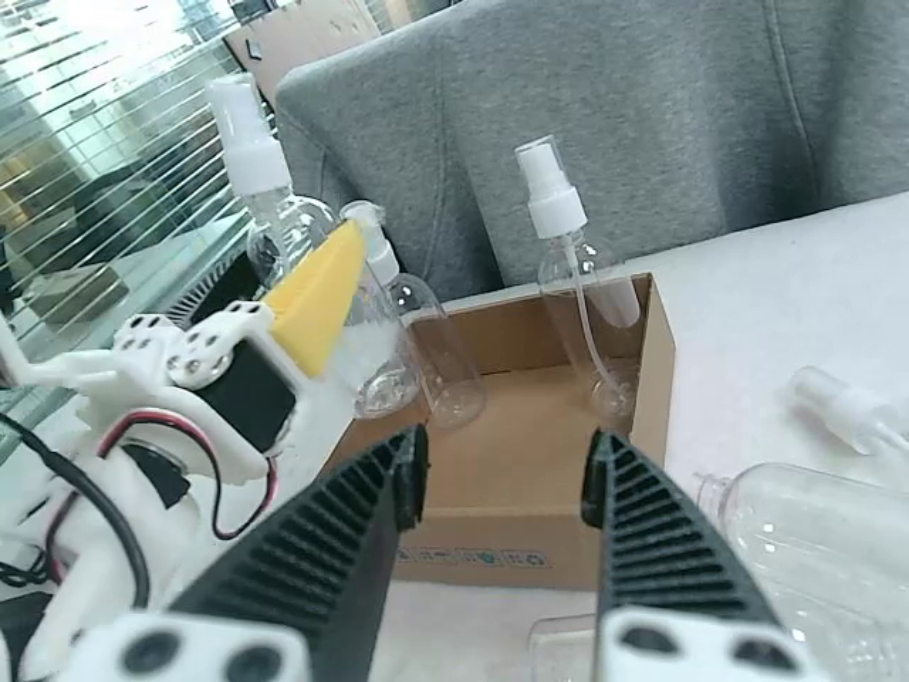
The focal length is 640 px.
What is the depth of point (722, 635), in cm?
7.4
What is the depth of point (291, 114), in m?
0.499
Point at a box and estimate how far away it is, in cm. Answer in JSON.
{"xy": [503, 524], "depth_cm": 25.9}
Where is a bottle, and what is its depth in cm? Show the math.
Position in the image: (588, 304)
Endpoints: (543, 294), (615, 261)
Size in the image = √((615 − 543)² + (294 − 261)²) = 79 px
Physical size ≈ 4.0 cm
Distance = focal length × physical size ÷ size in the image = 640 × 4.0 ÷ 79 = 32.4 cm
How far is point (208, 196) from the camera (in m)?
1.116
